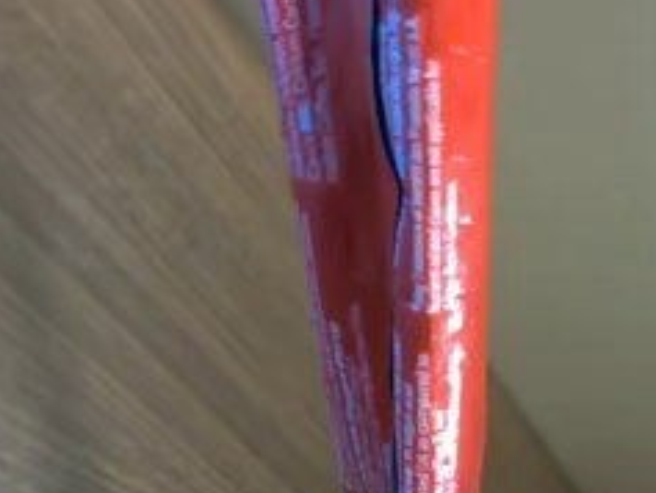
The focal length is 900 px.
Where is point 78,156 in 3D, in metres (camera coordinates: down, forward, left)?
(-0.025, 0.255, 0.067)

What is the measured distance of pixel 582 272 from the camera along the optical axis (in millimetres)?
388

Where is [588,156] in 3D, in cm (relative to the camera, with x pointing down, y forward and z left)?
(-3.3, 31.7, -9.5)

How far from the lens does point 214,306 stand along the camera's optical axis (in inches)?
11.97

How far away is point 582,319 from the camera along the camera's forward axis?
0.423 metres

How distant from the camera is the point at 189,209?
0.959 feet

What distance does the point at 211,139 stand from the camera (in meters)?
0.300

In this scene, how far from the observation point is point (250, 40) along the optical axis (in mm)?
315

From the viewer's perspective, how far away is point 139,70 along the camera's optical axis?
10.73 inches

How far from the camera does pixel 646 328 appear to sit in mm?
409

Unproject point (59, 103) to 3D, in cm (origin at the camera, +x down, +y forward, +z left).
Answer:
(-3.8, 24.9, 7.1)

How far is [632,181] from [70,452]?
0.208 meters

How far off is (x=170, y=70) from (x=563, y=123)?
0.133 m

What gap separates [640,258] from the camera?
14.19 inches

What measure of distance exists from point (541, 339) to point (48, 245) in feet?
0.925

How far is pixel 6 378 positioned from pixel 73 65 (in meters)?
0.085

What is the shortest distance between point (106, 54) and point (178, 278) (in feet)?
0.236
